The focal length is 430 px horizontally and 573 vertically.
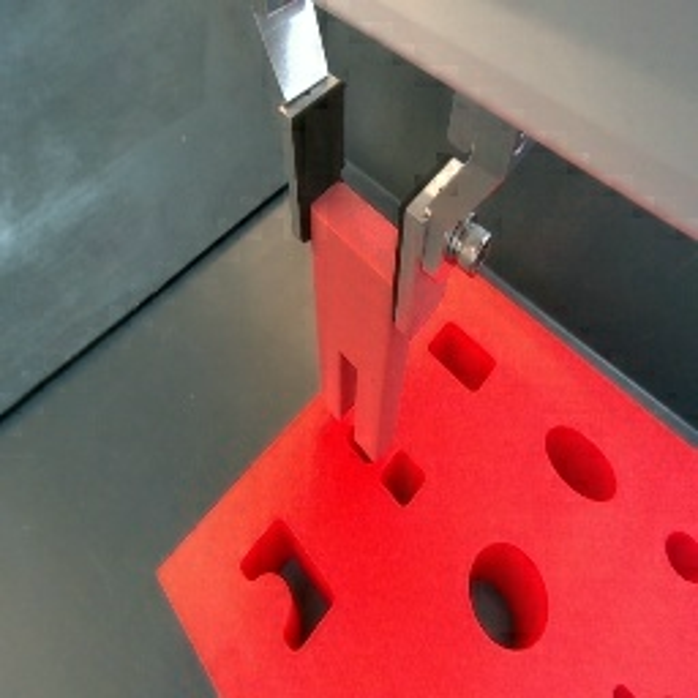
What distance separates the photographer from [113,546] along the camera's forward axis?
256 millimetres

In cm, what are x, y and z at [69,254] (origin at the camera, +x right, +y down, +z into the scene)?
(-20.4, -5.3, 31.7)

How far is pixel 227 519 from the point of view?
0.692 ft

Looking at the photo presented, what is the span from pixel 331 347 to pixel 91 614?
0.612 feet

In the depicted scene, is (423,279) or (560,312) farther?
(560,312)

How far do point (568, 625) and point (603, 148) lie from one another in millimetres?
178

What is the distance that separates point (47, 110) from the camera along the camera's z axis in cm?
31.4

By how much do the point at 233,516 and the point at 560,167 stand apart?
10.45 inches

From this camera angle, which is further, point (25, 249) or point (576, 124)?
point (25, 249)

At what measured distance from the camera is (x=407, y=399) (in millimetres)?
240

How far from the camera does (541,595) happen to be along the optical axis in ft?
0.65

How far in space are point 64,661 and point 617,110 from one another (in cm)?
29.7

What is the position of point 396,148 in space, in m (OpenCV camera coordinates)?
(0.050, -0.135, 0.382)

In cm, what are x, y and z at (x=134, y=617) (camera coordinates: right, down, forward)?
(-11.6, 11.4, 23.8)

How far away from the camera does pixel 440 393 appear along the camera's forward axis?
0.24 meters

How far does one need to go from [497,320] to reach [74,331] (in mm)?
301

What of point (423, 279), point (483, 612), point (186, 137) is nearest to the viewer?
point (423, 279)

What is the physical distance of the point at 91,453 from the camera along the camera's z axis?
0.930 ft

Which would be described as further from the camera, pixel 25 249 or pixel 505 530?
pixel 25 249

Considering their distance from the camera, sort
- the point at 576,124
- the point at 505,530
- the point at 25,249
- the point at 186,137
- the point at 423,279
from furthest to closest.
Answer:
1. the point at 186,137
2. the point at 25,249
3. the point at 505,530
4. the point at 423,279
5. the point at 576,124

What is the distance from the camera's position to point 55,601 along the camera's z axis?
0.24 m

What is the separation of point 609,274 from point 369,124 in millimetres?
222

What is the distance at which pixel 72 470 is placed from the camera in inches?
10.98
